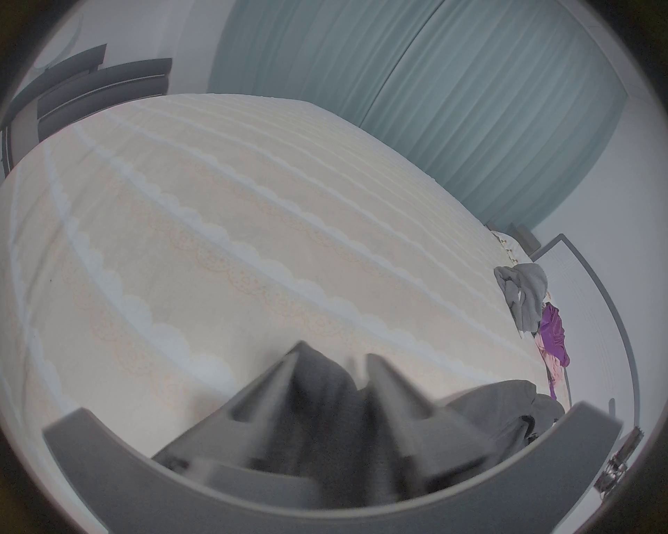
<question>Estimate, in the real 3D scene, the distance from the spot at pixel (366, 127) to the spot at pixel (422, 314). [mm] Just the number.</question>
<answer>1433</answer>
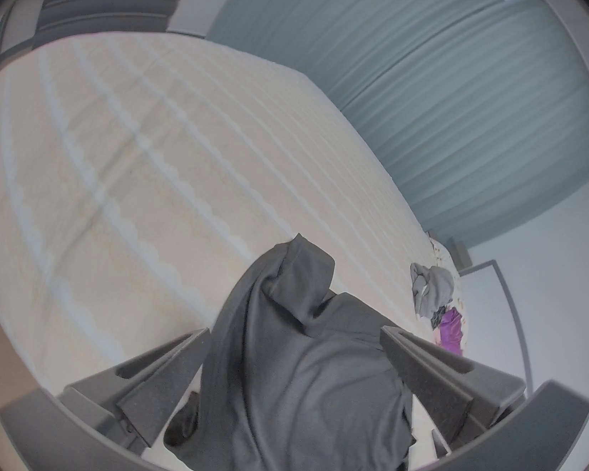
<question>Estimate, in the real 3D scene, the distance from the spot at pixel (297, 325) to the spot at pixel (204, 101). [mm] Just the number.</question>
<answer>379</answer>
